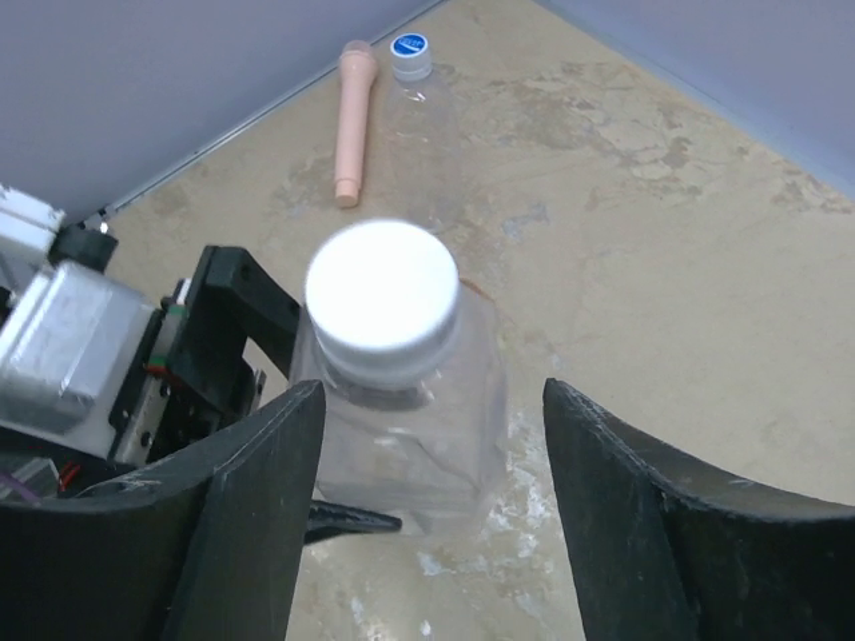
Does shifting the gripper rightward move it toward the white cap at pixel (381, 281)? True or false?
False

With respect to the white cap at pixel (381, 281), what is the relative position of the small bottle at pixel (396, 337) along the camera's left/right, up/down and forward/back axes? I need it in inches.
0.2 inches to the right, 0.5 inches down, 0.2 inches back

